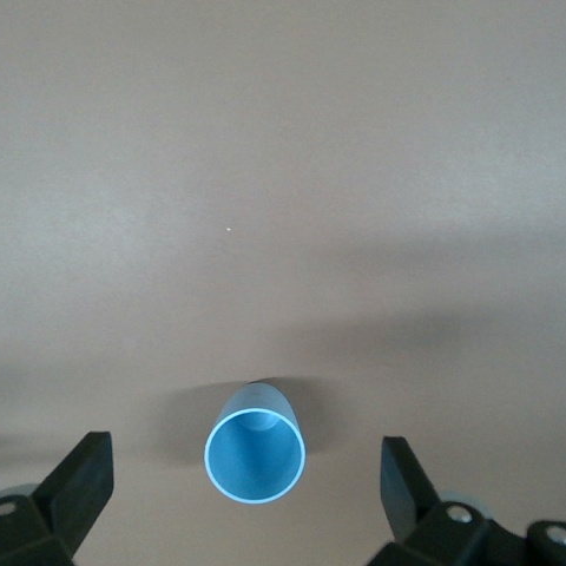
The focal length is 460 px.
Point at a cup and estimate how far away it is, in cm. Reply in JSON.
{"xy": [255, 453], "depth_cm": 43.1}
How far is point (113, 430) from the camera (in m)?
0.458
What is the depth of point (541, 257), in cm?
45.5
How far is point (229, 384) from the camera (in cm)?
45.7
